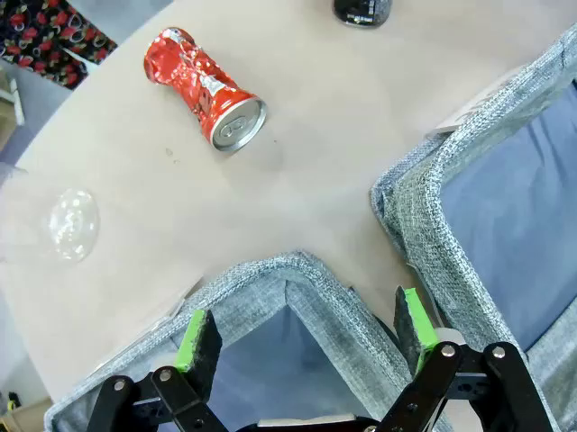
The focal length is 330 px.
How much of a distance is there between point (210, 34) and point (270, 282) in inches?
9.64

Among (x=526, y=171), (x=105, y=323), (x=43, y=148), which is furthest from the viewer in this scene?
(x=43, y=148)

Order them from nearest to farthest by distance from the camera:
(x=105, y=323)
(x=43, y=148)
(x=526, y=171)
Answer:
1. (x=526, y=171)
2. (x=105, y=323)
3. (x=43, y=148)

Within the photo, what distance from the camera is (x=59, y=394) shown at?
27.6 centimetres

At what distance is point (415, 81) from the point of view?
0.814 ft

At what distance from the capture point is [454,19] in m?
0.25

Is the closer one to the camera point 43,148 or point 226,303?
point 226,303

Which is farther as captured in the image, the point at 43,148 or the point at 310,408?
the point at 43,148

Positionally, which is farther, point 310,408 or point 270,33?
point 270,33

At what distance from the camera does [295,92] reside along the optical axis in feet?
0.86

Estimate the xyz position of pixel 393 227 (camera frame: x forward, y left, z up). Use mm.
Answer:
(228, -75, -4)

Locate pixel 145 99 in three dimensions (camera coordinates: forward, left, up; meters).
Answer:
(0.288, 0.142, 0.121)

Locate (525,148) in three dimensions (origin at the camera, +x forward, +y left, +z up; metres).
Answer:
(0.222, -0.199, 0.061)

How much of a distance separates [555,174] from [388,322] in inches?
7.75

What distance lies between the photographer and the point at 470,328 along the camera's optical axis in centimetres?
15.0

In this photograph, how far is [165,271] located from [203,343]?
160 mm

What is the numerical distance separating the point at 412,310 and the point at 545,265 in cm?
18.5

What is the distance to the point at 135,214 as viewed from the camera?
0.907 ft

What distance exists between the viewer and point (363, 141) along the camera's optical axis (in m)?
0.25

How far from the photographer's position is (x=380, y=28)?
0.26 meters

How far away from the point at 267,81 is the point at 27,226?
1.059 ft

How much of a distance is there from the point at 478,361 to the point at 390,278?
14.6cm

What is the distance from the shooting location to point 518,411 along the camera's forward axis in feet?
0.20
